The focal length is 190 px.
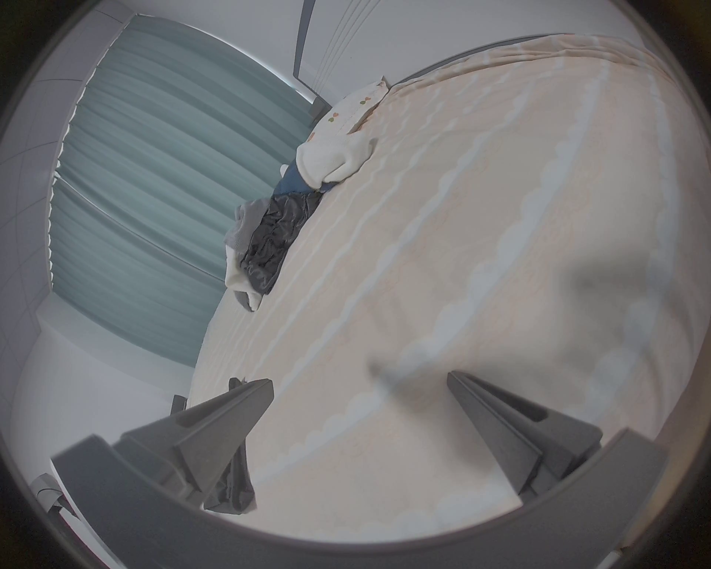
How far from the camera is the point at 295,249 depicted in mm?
374

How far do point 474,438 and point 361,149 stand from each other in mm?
412

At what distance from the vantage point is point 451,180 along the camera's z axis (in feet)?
0.469

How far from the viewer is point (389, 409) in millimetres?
102

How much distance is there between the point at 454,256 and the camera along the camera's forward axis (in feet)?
0.377

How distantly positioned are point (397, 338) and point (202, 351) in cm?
159.3

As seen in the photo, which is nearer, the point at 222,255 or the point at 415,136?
the point at 415,136

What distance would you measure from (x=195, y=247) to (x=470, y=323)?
2011 mm

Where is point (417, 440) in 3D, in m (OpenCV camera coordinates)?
(0.033, 0.082, 0.082)

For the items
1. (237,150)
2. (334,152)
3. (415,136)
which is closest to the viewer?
(415,136)

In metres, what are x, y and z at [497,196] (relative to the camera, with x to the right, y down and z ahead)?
(0.096, -0.060, 0.105)

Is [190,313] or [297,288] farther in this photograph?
[190,313]

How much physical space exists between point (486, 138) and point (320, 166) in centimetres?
29.2

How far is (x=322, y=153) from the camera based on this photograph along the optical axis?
0.320 m

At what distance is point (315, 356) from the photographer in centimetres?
17.6

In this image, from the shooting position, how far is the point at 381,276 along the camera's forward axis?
15.8 cm

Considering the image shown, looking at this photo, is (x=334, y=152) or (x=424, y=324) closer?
(x=424, y=324)

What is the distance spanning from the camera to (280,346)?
0.782 feet

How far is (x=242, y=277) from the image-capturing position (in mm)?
386

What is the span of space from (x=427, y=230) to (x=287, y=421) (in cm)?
21.6

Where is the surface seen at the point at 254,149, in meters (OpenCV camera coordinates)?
(-0.775, -1.043, 1.186)

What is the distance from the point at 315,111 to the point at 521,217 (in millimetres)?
1634

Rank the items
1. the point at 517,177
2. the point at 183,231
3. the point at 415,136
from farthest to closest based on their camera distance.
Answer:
the point at 183,231 → the point at 415,136 → the point at 517,177
